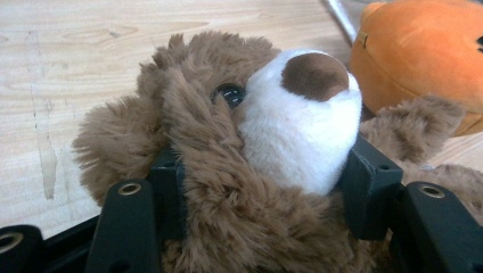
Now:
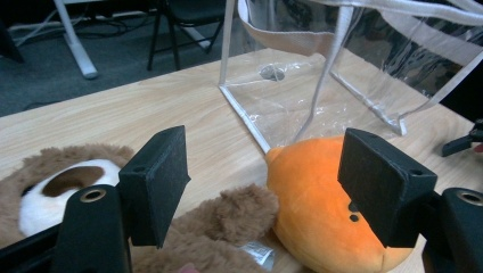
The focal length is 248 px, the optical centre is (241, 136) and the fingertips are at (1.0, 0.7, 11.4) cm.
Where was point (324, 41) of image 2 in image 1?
out of view
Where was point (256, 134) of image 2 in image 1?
[338, 12]
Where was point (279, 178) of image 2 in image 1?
[382, 22]
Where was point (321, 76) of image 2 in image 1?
out of view
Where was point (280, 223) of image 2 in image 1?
[377, 63]
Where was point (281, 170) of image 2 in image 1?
[386, 15]
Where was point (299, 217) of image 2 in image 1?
[408, 50]
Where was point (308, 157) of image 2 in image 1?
[424, 3]
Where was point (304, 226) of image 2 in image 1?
[415, 57]
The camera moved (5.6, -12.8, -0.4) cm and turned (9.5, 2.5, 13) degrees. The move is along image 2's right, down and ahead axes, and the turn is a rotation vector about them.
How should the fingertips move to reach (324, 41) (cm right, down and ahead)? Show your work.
Same point in image 1: out of view, so can't triangulate
Depth by eye: about 22.7 cm
Right of the camera = (x - centre x) * depth / focal length = (324 - 241) * 22.7 / 248 = 7.6 cm
Down from the camera = (y - centre y) * depth / focal length = (41 - 136) * 22.7 / 248 = -8.7 cm
From the fingertips = (right, down, depth) - fingertips = (7.6, -8.7, 22.7) - (1.0, 0.7, 11.4) = (6.6, -9.4, 11.3) cm
If I closed now, would that point be between the fingertips? no
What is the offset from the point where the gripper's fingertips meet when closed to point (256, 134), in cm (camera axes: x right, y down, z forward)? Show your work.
Same point in image 1: (338, 12)
Lens distortion: small
Corrected for the turn = (338, 12) rotated by (-9.5, -2.5, -13) degrees = (296, 45)
Disparity in y = 45 - 134 = -89 px
Pixels from centre = 45 - 136 = -91 px
Depth = (focal length * move down - pixels from centre * move ahead) / disparity = (248 * (-12.8) - (-91) * (-0.4)) / (-89) = (-3174.4 - 36.4) / (-89) = -3210.8 / (-89) = 36.1 cm
Right of the camera = (x - centre x) * depth / focal length = (256 - 241) * 36.1 / 248 = 2.2 cm
Down from the camera = (y - centre y) * depth / focal length = (134 - 136) * 36.1 / 248 = -0.3 cm
From the fingertips = (right, down, depth) - fingertips = (2.2, -0.3, 36.1) - (1.0, 0.7, 11.4) = (1.2, -1.0, 24.7) cm
If I closed now, would that point be between the fingertips? no
